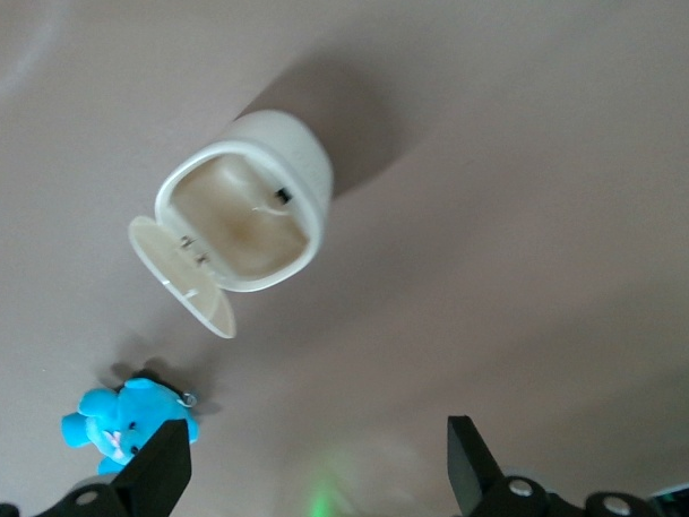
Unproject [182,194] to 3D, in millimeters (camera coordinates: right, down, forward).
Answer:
(-138, -55, 374)

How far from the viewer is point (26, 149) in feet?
1.66

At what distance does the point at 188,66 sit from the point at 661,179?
493mm

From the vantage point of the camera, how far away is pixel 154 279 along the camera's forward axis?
1.961 ft

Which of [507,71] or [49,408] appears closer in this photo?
[507,71]

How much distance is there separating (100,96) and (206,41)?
5.40 inches

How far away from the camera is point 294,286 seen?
57.4cm

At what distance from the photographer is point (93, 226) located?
0.56 meters

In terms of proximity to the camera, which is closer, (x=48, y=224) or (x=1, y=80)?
(x=1, y=80)

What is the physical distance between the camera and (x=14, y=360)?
0.73m

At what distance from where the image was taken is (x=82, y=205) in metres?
0.54

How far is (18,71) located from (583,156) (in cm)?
58.8

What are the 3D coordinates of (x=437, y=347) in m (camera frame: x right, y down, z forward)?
(0.130, 0.125, 0.605)

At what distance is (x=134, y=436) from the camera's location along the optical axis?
0.67 metres

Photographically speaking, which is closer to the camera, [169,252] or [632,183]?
[169,252]

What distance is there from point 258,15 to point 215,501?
93.2cm

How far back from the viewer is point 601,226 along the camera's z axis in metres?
0.48

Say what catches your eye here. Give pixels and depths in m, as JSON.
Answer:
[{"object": "trash can", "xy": [249, 206], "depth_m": 0.437}, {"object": "teddy", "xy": [120, 420], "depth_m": 0.677}]
